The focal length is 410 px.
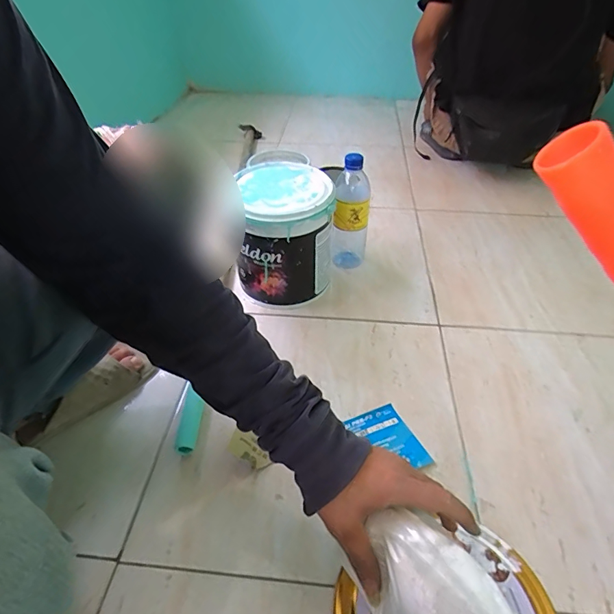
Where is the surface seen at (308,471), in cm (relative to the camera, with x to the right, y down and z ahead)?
(0.1, 13.7, 33.7)

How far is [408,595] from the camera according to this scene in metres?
0.296

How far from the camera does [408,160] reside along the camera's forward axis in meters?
1.257

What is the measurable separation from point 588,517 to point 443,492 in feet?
0.947

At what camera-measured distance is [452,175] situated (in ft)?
3.802

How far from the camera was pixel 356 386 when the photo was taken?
23.94 inches

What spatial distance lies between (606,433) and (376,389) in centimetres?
31.9

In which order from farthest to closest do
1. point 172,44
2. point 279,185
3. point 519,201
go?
point 172,44, point 519,201, point 279,185

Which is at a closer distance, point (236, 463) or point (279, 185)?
point (236, 463)

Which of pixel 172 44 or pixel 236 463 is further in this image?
pixel 172 44

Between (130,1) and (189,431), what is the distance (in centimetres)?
197.9

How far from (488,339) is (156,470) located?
554mm

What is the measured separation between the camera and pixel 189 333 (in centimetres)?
32.9

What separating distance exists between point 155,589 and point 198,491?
0.343 ft

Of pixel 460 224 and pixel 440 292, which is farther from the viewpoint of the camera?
pixel 460 224

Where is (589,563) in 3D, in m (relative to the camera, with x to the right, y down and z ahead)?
(0.310, 0.282, 0.447)

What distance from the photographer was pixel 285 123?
1451mm

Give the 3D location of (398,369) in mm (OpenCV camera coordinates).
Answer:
(143, 97, 638)

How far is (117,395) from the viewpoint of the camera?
0.580 m

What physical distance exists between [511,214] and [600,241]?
36.26 inches

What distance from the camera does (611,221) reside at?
0.198m

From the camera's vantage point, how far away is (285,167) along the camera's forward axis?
0.717 metres

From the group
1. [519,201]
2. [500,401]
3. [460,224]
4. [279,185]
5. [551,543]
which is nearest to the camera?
[551,543]
